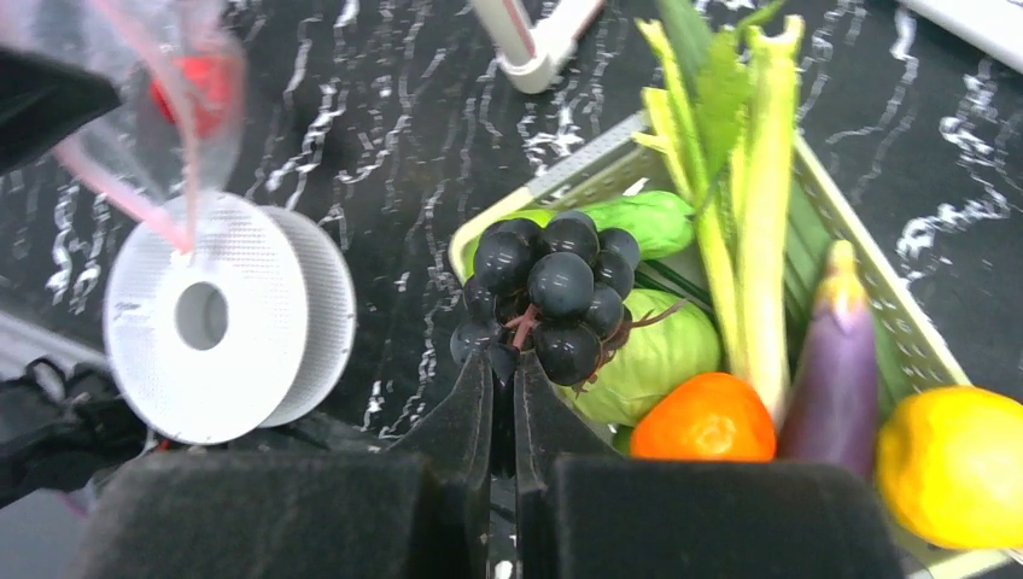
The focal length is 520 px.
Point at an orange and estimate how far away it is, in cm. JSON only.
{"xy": [708, 422], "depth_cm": 25.8}
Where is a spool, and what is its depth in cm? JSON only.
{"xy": [228, 320], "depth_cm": 40.3}
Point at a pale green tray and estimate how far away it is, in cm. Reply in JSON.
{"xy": [595, 175], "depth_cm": 33.1}
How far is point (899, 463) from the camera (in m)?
0.244
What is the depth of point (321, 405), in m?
0.455
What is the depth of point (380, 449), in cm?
43.9
